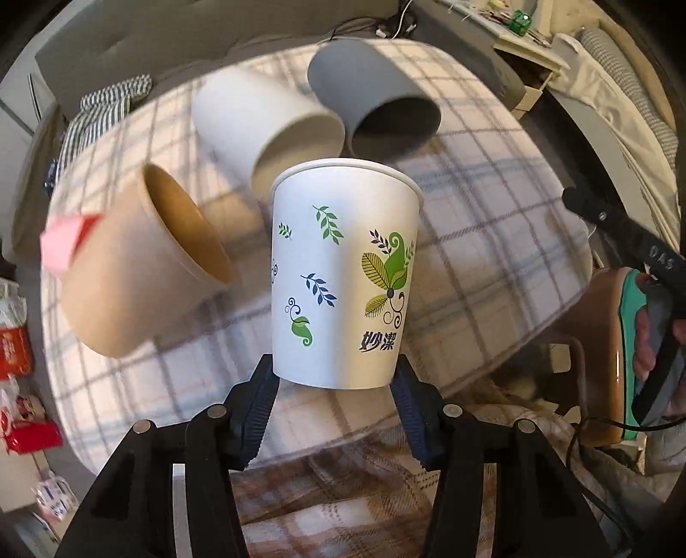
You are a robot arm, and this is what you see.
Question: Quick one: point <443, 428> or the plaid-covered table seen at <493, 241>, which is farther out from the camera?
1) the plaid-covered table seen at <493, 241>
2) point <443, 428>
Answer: 1) the plaid-covered table seen at <493, 241>

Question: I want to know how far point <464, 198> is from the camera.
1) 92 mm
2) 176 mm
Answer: 2) 176 mm

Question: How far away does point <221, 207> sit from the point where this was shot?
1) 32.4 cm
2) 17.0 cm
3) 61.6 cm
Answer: 2) 17.0 cm

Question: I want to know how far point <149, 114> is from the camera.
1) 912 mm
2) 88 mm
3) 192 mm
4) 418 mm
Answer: 3) 192 mm

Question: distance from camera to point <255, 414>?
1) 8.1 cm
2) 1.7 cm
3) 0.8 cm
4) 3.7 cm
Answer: 1) 8.1 cm

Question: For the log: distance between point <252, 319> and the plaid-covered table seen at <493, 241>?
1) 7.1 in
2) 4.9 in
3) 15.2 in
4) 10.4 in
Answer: 1) 7.1 in

